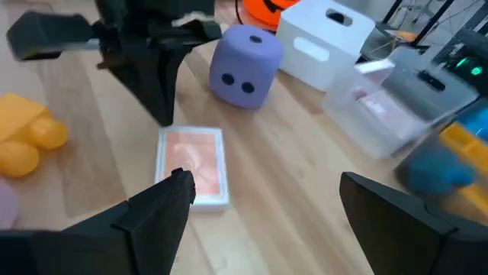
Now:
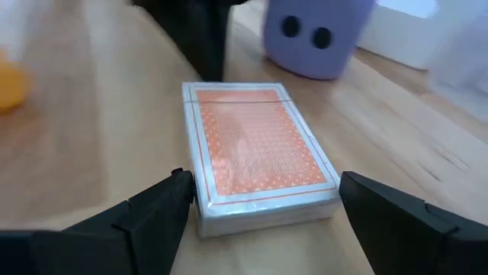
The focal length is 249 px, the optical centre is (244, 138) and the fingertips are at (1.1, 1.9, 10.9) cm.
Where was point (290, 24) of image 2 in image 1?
[227, 77]
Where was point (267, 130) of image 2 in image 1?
[201, 162]
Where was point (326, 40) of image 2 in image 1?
[251, 88]
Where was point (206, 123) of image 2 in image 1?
[167, 156]
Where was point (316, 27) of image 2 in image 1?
[244, 81]
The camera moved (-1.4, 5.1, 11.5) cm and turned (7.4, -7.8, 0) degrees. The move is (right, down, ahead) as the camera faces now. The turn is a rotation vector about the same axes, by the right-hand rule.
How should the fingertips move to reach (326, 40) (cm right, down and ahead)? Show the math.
In image 1: (251, 88)
Lens distortion: small
Corrected for the turn = (251, 88) rotated by (-7.4, 7.8, 0) degrees = (285, 120)
Disparity in y = 120 - 40 = 80 px
Pixels from centre = 120 - 138 = -18 px
Depth = (focal length * move down - pixels from centre * move ahead) / disparity = (249 * 5.1 - (-18) * 11.5) / 80 = (1269.9 - (-207)) / 80 = 1476.9 / 80 = 18.5 cm
Right of the camera = (x - centre x) * depth / focal length = (326 - 244) * 18.5 / 249 = 6.1 cm
Down from the camera = (y - centre y) * depth / focal length = (40 - 138) * 18.5 / 249 = -7.3 cm
Offset = (right, down, depth) - fingertips = (6.1, -7.3, 18.5) - (1.1, 1.9, 10.9) = (5.0, -9.2, 7.6) cm
Between the fingers? no
